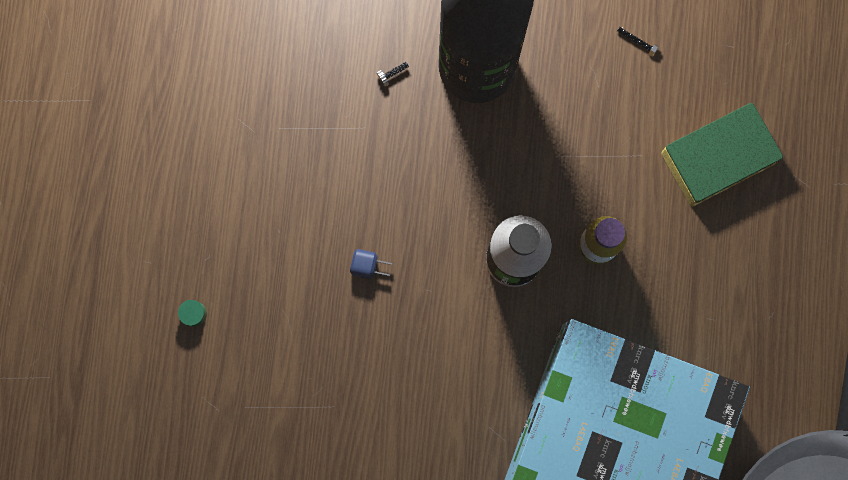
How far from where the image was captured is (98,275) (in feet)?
4.490

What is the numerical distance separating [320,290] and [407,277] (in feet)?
0.318

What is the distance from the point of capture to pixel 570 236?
1375 mm

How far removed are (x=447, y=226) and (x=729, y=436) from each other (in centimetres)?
37.6

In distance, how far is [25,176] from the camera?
1.385 metres

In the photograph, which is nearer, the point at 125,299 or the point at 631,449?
the point at 631,449

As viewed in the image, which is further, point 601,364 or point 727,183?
point 727,183

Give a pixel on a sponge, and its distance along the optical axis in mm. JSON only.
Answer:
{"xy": [721, 154], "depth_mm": 1356}

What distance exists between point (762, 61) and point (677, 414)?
1.409 ft

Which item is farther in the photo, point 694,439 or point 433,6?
point 433,6

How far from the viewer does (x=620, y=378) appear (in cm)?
125.4

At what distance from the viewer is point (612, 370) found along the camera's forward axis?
1.255 m

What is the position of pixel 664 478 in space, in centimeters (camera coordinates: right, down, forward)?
(24.1, 23.9, 123.9)

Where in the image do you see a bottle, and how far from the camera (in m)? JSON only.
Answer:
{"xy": [602, 240], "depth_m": 1.281}

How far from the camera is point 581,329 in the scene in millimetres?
1261

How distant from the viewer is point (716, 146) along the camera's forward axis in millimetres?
1357

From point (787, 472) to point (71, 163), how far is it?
2.812 ft

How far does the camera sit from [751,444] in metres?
1.342

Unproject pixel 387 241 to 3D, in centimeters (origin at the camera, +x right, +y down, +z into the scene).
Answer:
(-4.1, 0.2, 137.4)
